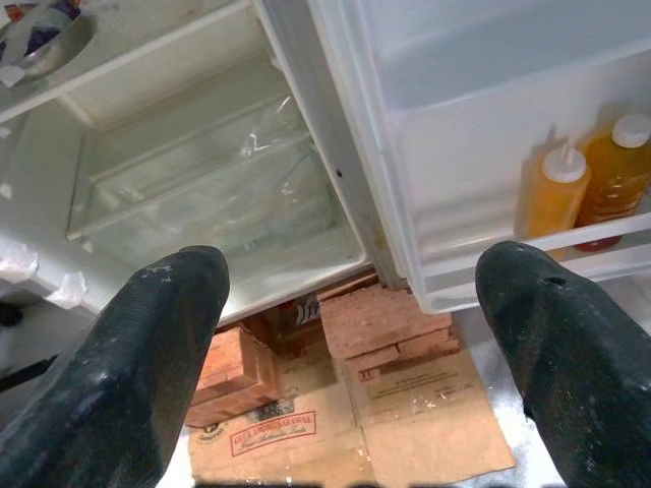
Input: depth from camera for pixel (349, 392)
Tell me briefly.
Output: About 83.0 cm.
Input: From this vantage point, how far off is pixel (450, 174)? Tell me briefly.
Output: Estimated at 47.7 cm.
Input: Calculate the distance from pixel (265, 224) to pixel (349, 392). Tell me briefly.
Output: Approximately 38.8 cm.
